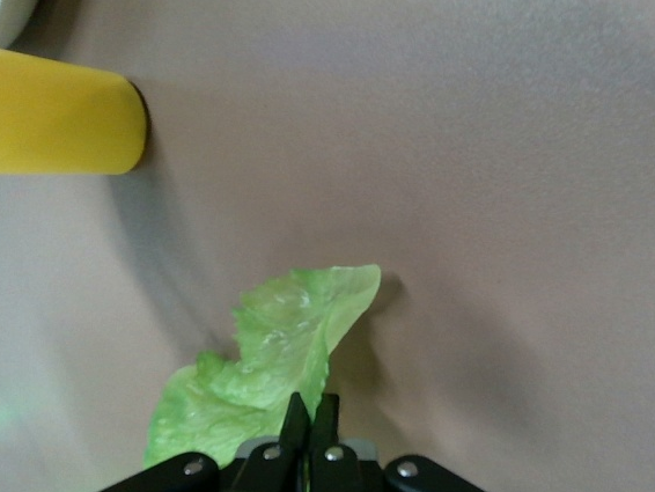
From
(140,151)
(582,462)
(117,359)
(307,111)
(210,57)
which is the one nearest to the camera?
(582,462)

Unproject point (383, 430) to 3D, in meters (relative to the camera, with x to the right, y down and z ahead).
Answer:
(0.021, 0.068, 0.162)

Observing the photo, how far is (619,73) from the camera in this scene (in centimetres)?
10.7

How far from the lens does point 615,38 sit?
4.22 inches

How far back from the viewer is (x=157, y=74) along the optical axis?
0.660ft

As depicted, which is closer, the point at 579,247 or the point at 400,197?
the point at 579,247

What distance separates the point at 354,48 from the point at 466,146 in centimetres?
5.0

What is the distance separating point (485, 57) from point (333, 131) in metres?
0.05

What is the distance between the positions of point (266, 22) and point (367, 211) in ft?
0.26

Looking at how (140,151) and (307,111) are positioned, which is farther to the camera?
(140,151)

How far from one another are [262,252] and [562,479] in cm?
13.0

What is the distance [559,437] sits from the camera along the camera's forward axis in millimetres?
127

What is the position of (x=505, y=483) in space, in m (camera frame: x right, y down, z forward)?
(0.057, 0.076, 0.139)

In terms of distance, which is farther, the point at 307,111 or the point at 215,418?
the point at 215,418

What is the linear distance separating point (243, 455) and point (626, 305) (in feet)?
0.36

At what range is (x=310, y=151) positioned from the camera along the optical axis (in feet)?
0.53

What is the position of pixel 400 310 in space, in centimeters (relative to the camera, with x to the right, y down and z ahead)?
(2.5, 2.2, 15.1)

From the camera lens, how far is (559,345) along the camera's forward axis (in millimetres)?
124

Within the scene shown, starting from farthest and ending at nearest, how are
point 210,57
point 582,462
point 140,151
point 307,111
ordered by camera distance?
1. point 140,151
2. point 210,57
3. point 307,111
4. point 582,462

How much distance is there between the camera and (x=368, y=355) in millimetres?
161

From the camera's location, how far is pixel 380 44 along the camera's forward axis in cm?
14.1

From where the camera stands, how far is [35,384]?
0.32 meters

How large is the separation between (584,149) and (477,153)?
0.03 meters
